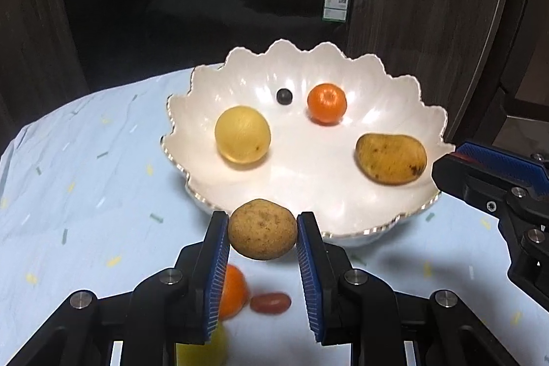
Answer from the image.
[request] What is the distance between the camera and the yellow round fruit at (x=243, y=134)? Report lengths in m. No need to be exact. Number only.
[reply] 0.28
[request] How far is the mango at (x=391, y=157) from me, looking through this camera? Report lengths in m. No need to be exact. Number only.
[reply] 0.27
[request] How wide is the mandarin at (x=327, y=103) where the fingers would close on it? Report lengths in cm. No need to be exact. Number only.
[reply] 5
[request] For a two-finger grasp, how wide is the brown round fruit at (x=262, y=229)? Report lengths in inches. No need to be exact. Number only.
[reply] 1
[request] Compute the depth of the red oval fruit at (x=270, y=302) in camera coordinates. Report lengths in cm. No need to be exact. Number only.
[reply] 20
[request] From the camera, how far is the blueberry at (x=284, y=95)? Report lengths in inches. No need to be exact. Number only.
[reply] 15
